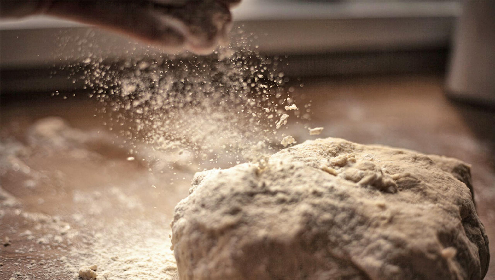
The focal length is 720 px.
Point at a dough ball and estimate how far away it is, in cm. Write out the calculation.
Position in the image: (332, 217)
Opposite edges: (171, 225), (475, 212)
Size in pixels = sqrt((475 - 171)^2 + (225 - 212)^2) = 304 px
Physical size: about 19.0 cm
Distance from the camera = focal length * physical size / size in pixels = 720 * 19.0 / 304 = 45.0 cm
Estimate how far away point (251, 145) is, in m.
0.53
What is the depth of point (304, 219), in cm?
43.7
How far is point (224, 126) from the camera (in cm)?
54.5
